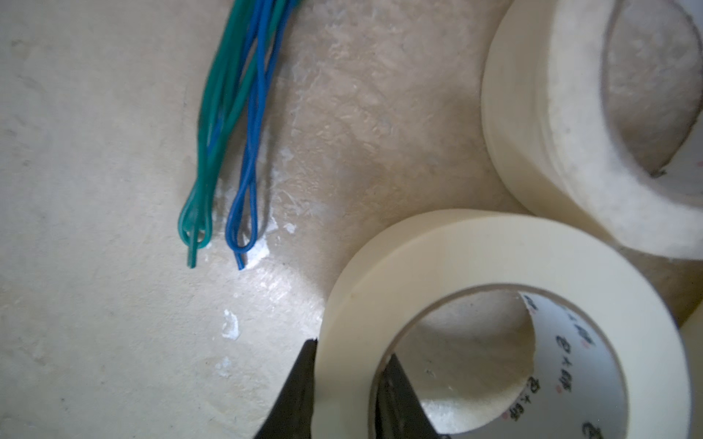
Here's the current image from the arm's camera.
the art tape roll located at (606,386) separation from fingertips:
0.084 m
